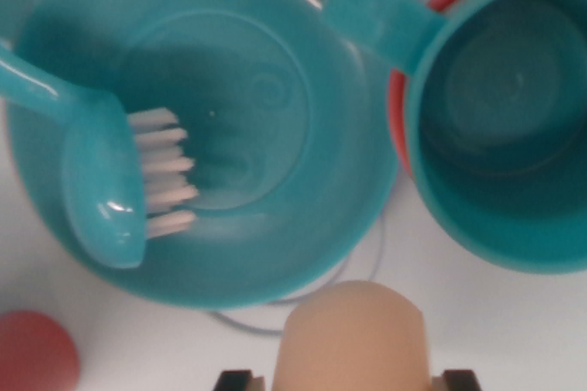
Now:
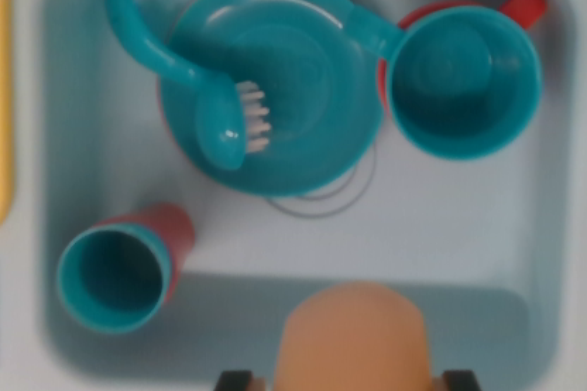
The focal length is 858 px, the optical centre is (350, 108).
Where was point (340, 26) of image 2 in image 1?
[322, 7]
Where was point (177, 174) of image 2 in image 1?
[48, 263]
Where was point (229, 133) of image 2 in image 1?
[115, 205]
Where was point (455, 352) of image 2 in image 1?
out of view
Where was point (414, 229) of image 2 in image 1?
[450, 355]
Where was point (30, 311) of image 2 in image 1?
out of view
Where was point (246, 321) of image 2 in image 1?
out of view
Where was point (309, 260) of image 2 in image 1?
out of view
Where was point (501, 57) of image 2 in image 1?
out of view
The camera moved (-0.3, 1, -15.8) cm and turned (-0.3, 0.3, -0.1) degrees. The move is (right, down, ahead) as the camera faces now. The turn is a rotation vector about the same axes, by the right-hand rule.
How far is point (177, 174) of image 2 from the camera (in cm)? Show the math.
Match in image 1: (48, 263)
Lens distortion: small
With the camera's turn undone = (48, 263) rotated by (0.3, -0.3, 0.1) degrees = (43, 258)
Parallax in x = 43 - 177 = -134 px
Pixels from centre = 43 - 350 = -307 px
Depth = (focal length * move right - pixels from centre * move ahead) / parallax = (858 * (-0.3) - (-307) * (-15.8)) / (-134) = (-257.4 - 4850.6) / (-134) = -5108 / (-134) = 38.1 cm
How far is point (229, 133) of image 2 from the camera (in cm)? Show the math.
Match in image 1: (115, 205)
Lens distortion: small
With the camera's turn undone = (115, 205) rotated by (0.3, -0.3, 0.1) degrees = (110, 200)
Parallax in x = 110 - 229 = -119 px
Pixels from centre = 110 - 350 = -240 px
Depth = (focal length * move right - pixels from centre * move ahead) / parallax = (858 * (-0.3) - (-240) * (-15.8)) / (-119) = (-257.4 - 3792) / (-119) = -4049.4 / (-119) = 34.0 cm
